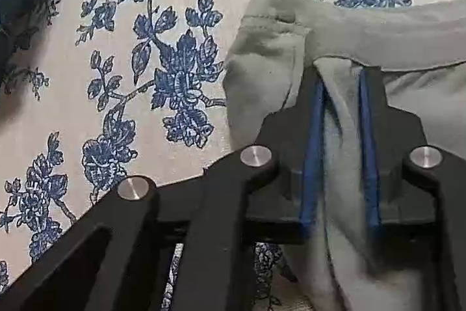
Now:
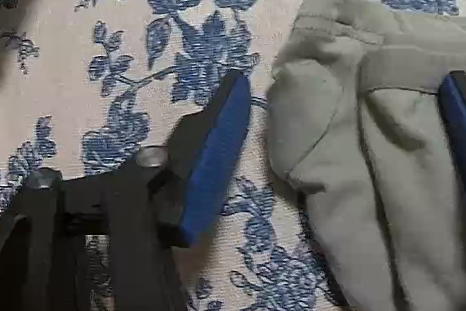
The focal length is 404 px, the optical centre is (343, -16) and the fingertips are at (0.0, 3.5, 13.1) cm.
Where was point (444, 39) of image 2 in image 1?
[386, 27]
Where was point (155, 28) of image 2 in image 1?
[139, 51]
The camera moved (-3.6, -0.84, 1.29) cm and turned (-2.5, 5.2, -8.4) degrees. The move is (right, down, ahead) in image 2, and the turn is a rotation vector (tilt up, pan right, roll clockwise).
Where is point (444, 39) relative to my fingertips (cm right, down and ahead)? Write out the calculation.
Same point in image 1: (386, 27)
Lens distortion: small
Corrected for the turn = (386, 27) rotated by (2.5, -5.2, 8.4) degrees = (344, 12)
Shift in x = 344 - 444 = -100 px
Pixels from centre = 344 - 343 = 1 px
Depth = (focal length · move right - pixels from centre · move ahead) / shift = (404 · (-3.6) - 1 · 1.29) / (-100) = (-1454.4 - 1.29) / (-100) = -1455.69 / (-100) = 14.6 cm
Right of the camera = (x - centre x) · depth / focal length = (444 - 343) · 14.6 / 404 = 3.6 cm
Down from the camera = (y - centre y) · depth / focal length = (39 - (-16)) · 14.6 / 404 = 2.0 cm
Offset = (right, down, depth) - fingertips = (3.6, 2.0, 14.6) - (0.0, 3.5, 13.1) = (3.6, -1.5, 1.5) cm
Between the fingers? no
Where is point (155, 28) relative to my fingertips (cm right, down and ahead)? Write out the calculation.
Same point in image 1: (139, 51)
Lens distortion: too large to triangulate
Depth ≈ 13.7 cm
Right of the camera ≈ -6.9 cm
Down from the camera ≈ 1.6 cm
Offset = (right, down, depth) - fingertips = (-6.9, 1.6, 13.7) - (0.0, 3.5, 13.1) = (-6.9, -1.9, 0.6) cm
Between the fingers? no
